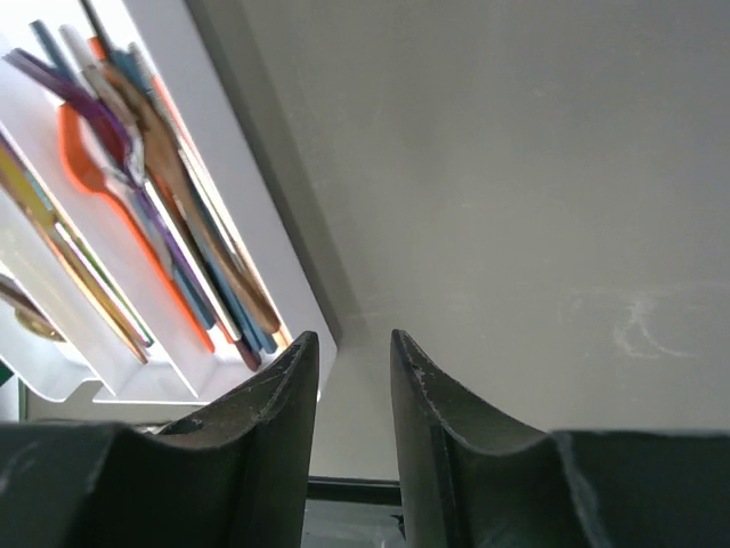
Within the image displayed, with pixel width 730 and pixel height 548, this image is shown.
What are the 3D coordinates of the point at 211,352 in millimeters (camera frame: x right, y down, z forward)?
(-110, 53, 321)

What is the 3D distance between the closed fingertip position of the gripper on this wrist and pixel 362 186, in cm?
9.5

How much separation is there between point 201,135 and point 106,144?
0.07m

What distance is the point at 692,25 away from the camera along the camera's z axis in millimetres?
151

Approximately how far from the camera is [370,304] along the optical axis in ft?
0.87

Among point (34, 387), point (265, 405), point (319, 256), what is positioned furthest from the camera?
point (34, 387)

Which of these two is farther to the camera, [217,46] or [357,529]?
[357,529]

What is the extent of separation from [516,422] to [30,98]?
27.7 centimetres

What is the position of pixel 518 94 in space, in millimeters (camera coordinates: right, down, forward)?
(61, -73, 177)

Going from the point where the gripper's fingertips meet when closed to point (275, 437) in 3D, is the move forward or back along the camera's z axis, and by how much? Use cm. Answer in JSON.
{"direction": "back", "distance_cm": 7.7}

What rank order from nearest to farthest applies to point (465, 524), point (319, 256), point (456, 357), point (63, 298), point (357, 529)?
point (465, 524) < point (319, 256) < point (456, 357) < point (63, 298) < point (357, 529)

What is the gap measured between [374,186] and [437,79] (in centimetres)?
5.7

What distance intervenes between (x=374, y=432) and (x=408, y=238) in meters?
0.18

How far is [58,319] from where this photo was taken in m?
0.31

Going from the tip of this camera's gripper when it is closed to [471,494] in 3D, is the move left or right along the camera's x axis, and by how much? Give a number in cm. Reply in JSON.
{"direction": "right", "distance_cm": 1.6}

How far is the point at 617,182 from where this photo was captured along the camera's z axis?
0.19 m

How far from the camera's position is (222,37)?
0.19 meters

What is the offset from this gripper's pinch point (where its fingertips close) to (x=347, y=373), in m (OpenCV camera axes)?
(-0.008, 0.046, 0.159)

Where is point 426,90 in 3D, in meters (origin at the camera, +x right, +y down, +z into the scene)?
(0.025, -0.078, 0.185)

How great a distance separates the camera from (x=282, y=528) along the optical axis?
0.260 feet

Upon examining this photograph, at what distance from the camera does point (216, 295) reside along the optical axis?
276mm

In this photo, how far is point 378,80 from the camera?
0.615ft

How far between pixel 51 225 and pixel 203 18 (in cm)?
17.7

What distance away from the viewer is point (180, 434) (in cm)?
6.7

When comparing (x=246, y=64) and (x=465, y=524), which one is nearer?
(x=465, y=524)

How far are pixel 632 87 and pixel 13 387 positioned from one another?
1.789ft

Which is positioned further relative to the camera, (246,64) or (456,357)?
(456,357)
